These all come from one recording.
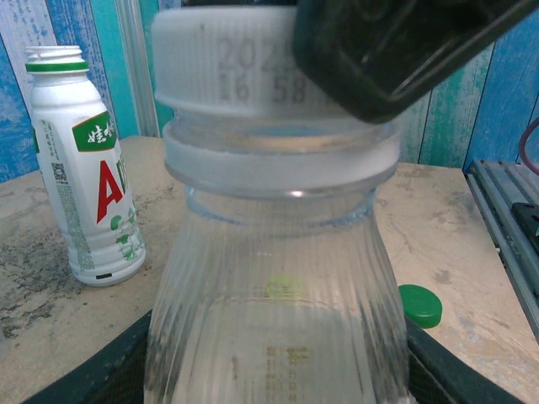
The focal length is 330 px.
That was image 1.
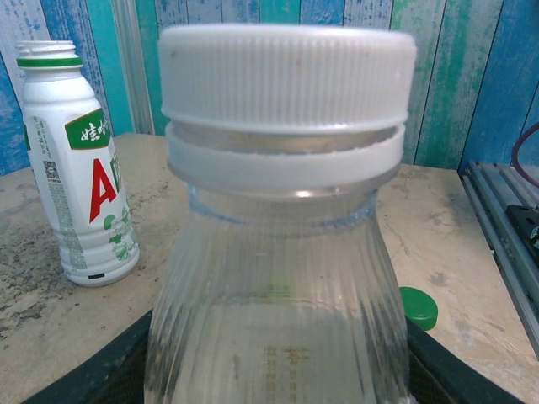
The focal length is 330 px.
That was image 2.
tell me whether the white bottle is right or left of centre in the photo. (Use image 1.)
Left.
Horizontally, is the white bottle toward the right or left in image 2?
Left.
